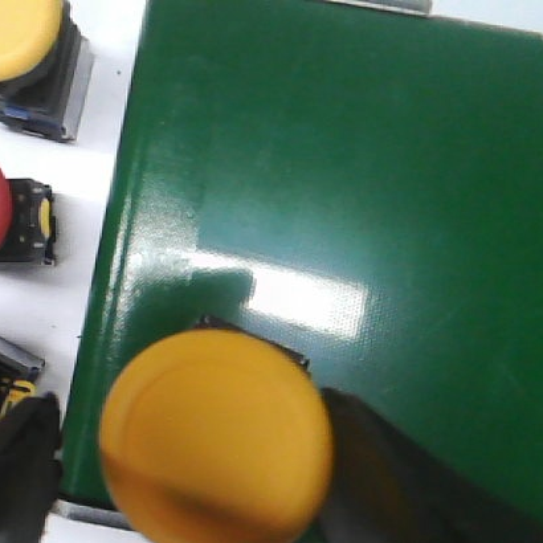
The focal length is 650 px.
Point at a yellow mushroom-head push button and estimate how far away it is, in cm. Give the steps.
Pixel: (215, 444)
Edges: (99, 446), (333, 446)
Size in pixels = 333 - 99 = 234 px
True size ≈ 3.8 cm
Depth = focal length · true size / size in pixels = 650 · 3.8 / 234 = 10.6 cm
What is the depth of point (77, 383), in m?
0.184
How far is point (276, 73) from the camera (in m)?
0.182
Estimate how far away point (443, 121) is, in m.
0.181
